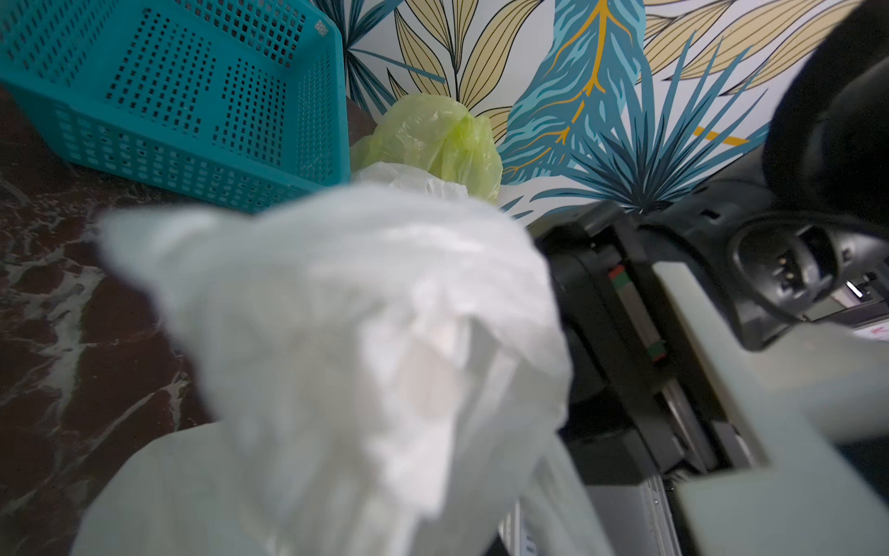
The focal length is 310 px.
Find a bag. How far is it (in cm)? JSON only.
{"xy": [430, 135], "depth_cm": 46.5}
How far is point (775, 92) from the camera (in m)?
0.539
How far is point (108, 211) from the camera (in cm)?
28.2
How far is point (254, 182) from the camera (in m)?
0.307
